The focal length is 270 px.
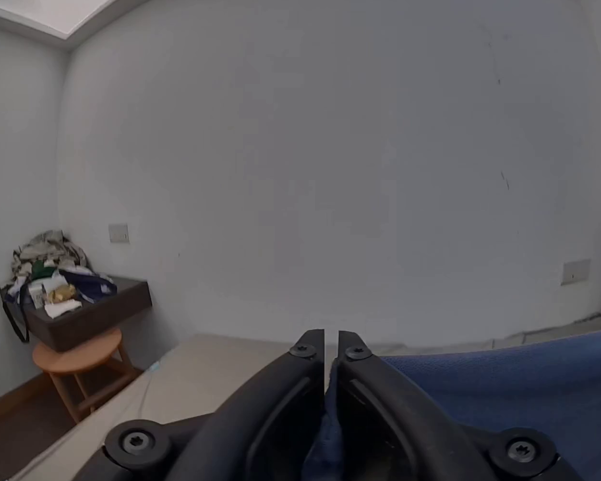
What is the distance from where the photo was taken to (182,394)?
2.656 ft

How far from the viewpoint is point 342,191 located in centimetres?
95.8

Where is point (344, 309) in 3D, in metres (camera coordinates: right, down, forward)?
(0.166, 0.271, 1.039)

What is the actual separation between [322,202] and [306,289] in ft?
1.12

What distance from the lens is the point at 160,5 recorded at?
3.344 feet

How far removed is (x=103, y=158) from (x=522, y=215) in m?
2.04

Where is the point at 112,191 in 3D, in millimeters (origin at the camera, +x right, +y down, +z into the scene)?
(-1044, -235, 1273)

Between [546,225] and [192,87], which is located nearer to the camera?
[546,225]

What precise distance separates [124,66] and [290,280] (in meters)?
1.48

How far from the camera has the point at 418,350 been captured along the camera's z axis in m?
0.96

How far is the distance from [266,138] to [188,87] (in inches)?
19.16

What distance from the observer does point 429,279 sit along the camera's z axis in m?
0.93

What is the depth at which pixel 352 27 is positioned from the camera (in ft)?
2.71

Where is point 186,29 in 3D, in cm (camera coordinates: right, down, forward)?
(-60.7, -100.5, 100.5)

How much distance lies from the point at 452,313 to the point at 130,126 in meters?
1.73

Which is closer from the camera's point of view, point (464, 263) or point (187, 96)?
point (464, 263)

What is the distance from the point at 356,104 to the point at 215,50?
69.8 centimetres

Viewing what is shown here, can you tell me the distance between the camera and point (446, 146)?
826 millimetres

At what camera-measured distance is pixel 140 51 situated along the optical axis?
1.09 m

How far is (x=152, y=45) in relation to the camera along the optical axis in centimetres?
106.8

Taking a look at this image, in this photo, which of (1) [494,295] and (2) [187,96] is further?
(2) [187,96]
